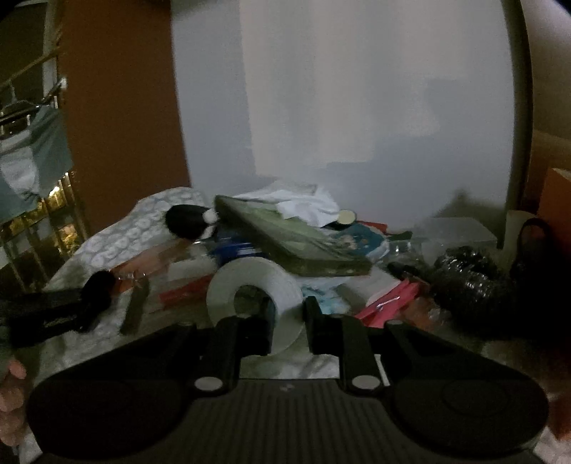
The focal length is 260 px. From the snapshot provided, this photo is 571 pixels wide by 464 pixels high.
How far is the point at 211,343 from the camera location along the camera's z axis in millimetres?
74

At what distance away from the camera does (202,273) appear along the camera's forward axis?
0.21 m

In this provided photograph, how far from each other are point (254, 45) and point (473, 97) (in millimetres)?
264

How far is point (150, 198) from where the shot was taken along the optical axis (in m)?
0.34

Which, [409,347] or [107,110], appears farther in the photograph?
[107,110]

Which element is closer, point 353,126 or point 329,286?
point 329,286

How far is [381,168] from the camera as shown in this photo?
0.28 m

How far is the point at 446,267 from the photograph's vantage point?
161 mm

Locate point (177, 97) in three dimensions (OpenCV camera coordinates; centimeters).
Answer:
(-17.0, -22.3, 35.2)

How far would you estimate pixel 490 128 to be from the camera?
0.648ft

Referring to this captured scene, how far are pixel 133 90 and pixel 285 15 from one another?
226 mm

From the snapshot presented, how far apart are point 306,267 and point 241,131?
253 millimetres

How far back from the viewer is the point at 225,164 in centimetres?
37.2

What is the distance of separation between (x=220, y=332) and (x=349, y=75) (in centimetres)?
28.1

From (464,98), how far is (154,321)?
359 millimetres

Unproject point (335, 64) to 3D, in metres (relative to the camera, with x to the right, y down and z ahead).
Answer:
(0.057, -0.194, 0.245)

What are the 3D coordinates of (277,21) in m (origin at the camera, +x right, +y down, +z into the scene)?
(-0.008, -0.262, 0.240)

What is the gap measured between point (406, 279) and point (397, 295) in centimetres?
1.8

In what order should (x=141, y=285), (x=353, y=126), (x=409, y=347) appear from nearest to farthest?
1. (x=409, y=347)
2. (x=141, y=285)
3. (x=353, y=126)

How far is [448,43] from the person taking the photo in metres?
0.18

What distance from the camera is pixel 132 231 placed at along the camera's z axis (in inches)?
12.00

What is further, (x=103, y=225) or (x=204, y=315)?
(x=103, y=225)

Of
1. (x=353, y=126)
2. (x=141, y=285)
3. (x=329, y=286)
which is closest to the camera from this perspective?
(x=329, y=286)
